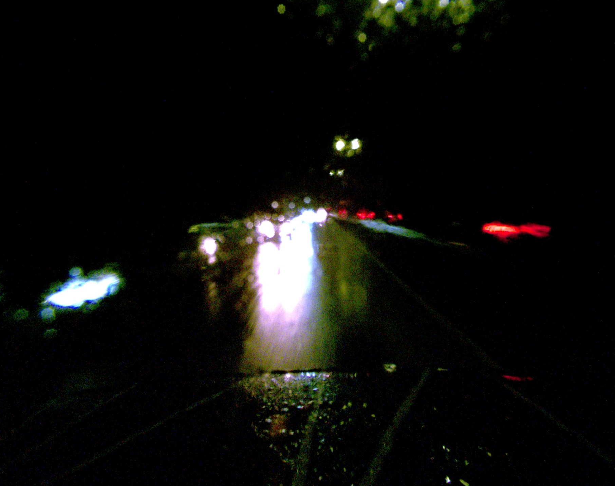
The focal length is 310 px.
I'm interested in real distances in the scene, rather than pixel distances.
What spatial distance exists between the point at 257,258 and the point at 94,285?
737 cm

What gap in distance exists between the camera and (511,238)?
924 cm

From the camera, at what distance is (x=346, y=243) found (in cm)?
1529

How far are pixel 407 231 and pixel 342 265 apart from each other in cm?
523

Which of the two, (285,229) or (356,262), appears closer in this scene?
(356,262)

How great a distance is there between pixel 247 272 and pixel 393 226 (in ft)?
26.7

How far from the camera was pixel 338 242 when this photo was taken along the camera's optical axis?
1543cm

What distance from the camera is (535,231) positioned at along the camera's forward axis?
8.73 m

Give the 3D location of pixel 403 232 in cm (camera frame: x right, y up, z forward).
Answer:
(369, 39, 1165)

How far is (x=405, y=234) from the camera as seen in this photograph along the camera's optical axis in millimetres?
11626

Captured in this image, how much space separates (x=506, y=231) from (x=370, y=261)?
14.8ft

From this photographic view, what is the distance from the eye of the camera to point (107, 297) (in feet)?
14.1

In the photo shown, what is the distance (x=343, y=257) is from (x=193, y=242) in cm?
547

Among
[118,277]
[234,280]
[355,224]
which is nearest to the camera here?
[118,277]

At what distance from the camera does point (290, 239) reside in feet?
60.0

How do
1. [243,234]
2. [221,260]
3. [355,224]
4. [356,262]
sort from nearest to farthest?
[356,262] < [221,260] < [243,234] < [355,224]

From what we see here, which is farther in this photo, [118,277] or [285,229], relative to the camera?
[285,229]

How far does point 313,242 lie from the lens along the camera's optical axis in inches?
639

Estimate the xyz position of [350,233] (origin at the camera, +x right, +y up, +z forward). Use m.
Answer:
(2.97, 0.67, 21.02)

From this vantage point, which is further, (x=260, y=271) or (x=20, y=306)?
(x=260, y=271)

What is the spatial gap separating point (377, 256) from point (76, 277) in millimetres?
8572

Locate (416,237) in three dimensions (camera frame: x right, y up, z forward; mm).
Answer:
(3613, 176, 10100)

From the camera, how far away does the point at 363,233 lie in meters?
19.8
